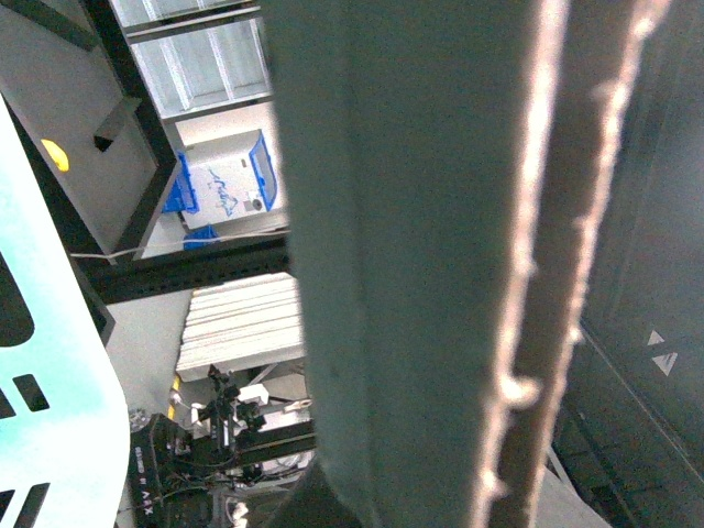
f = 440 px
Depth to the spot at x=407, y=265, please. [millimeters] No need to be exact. approx. 54 mm
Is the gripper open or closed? can't tell from this view
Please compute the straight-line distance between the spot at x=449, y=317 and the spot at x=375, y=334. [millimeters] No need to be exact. approx. 10 mm
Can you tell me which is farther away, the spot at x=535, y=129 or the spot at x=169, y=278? the spot at x=169, y=278
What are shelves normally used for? storing things
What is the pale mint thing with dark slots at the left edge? a slotted plate or panel
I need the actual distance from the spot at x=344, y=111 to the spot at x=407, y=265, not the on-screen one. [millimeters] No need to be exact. approx. 20 mm
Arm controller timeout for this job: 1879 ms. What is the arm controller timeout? 1879 ms
